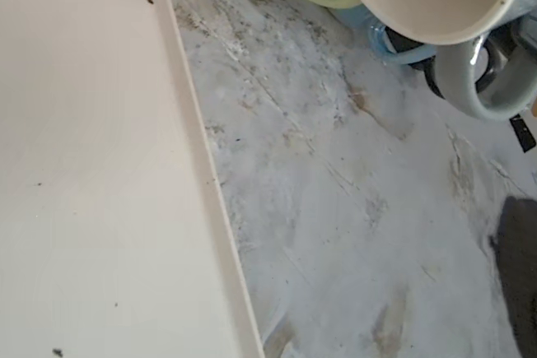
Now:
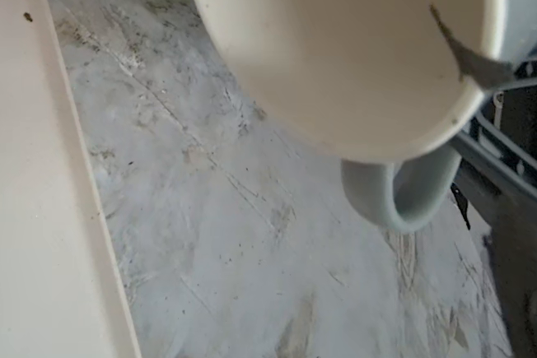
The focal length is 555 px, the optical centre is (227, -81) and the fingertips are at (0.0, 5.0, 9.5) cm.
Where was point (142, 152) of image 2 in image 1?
[248, 131]
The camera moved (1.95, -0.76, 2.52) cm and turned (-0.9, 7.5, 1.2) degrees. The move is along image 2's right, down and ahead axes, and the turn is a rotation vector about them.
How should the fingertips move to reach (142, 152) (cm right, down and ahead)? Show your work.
In image 1: (248, 131)
Lens distortion: small
Without the rotation = (248, 131) rotated by (0.9, -7.5, -1.2) degrees = (180, 122)
Disparity in x = 180 - 142 = 38 px
Pixels from centre = 180 - 227 = -47 px
Depth = (focal length * move right - pixels from centre * move ahead) / disparity = (555 * 1.95 - (-47) * 2.52) / 38 = (1082.25 - (-118.44)) / 38 = 1200.69 / 38 = 31.6 cm
Right of the camera: about -4.8 cm
Down from the camera: about 12.4 cm
From the fingertips = (right, down, depth) - fingertips = (-4.8, 12.4, 31.6) - (0.0, 5.0, 9.5) = (-4.8, 7.4, 22.1) cm
If I closed now, would that point be between the fingertips? no
